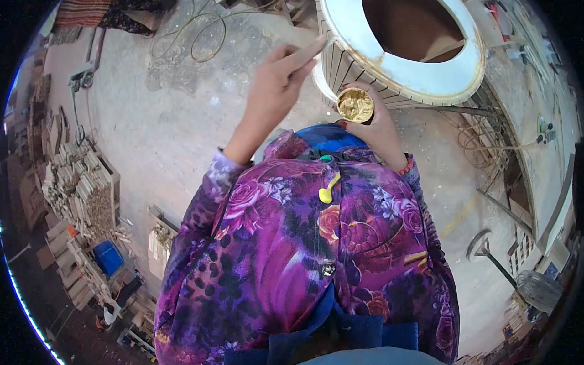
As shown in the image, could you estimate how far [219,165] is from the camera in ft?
0.84

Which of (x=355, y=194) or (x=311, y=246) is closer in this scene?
(x=311, y=246)

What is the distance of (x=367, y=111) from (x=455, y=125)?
4.190ft

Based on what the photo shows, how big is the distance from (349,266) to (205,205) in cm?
22.0

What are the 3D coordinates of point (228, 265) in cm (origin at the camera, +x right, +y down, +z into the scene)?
(-5.5, 7.2, 15.1)

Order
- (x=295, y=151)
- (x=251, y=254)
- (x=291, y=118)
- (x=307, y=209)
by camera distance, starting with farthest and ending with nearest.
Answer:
(x=291, y=118) > (x=295, y=151) > (x=307, y=209) > (x=251, y=254)

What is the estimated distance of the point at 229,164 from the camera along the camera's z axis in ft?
0.83

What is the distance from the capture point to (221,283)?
5.60 inches

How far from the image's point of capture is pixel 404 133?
1077 mm

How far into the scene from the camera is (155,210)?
1503mm

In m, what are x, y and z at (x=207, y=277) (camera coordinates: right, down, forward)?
(-0.076, 0.085, 0.147)

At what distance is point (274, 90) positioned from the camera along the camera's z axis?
21.0cm

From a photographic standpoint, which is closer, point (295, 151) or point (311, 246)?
point (311, 246)

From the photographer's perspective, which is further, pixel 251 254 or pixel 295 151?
pixel 295 151

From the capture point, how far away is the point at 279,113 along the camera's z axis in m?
0.23

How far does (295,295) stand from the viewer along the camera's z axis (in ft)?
0.45

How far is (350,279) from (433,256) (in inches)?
8.44

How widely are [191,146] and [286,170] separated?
1271 millimetres

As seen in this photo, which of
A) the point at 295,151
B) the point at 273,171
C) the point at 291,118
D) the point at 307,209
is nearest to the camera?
the point at 307,209

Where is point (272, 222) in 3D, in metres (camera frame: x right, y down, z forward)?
(-0.018, 0.036, 0.173)

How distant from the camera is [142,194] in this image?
154.5 centimetres

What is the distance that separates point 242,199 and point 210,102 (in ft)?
4.00

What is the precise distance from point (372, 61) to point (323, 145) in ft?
0.51
